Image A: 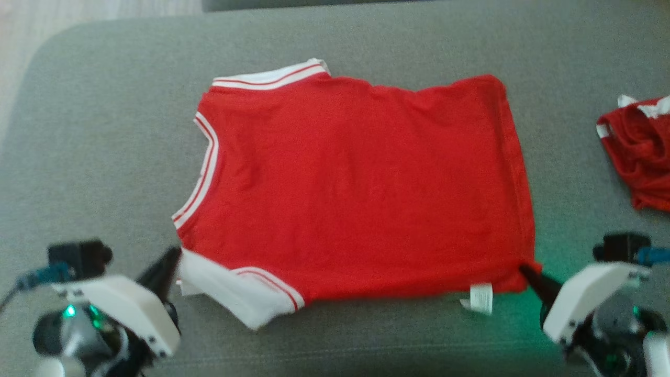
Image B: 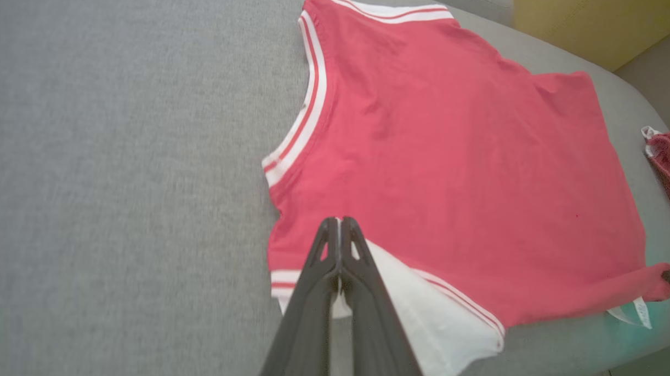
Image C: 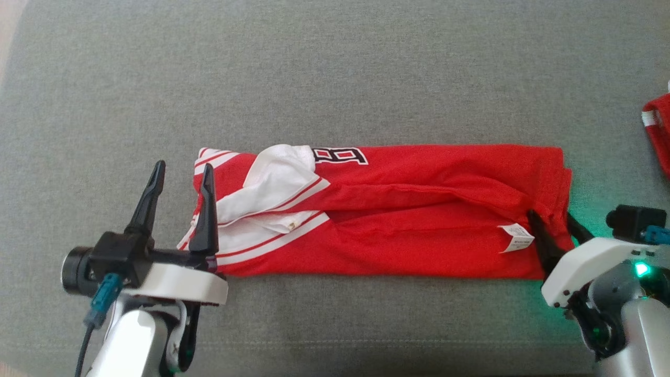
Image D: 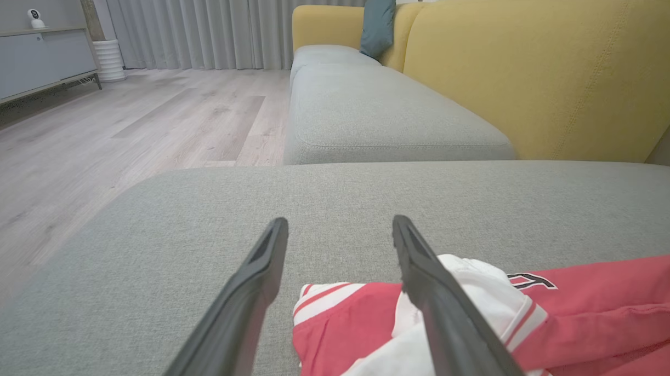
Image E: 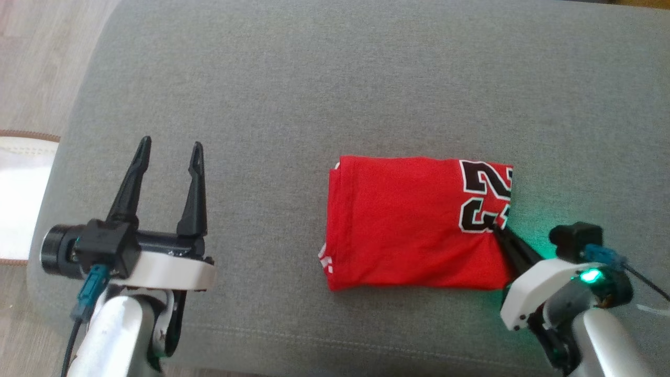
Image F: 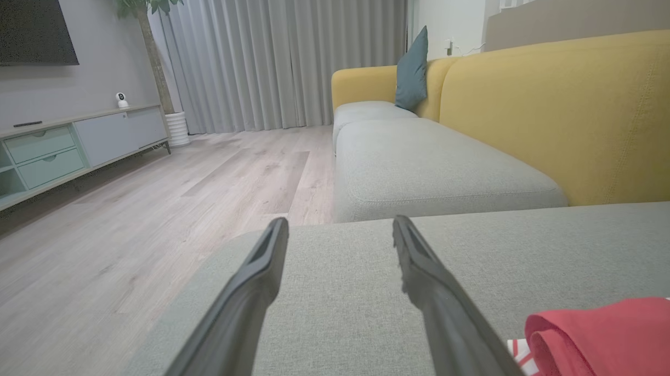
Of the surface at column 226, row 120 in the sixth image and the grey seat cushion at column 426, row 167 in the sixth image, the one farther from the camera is the surface at column 226, row 120 in the sixth image.
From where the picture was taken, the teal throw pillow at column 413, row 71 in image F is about 179.5 cm away.
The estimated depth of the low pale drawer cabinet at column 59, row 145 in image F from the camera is 163.2 cm.
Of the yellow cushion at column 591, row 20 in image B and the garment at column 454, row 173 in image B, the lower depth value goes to the garment.
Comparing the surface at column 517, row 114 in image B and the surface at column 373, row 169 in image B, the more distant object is the surface at column 517, row 114 in image B.
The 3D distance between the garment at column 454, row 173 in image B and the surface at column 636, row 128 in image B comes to 43.4 cm.
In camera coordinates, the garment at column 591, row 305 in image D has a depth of 17.6 cm.
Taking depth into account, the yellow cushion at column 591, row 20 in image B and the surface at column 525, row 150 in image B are 52.8 cm apart.
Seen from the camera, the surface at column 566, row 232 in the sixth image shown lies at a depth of 37.2 cm.
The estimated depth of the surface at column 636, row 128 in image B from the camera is 40.5 cm.
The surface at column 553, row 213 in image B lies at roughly 25.0 cm from the camera.
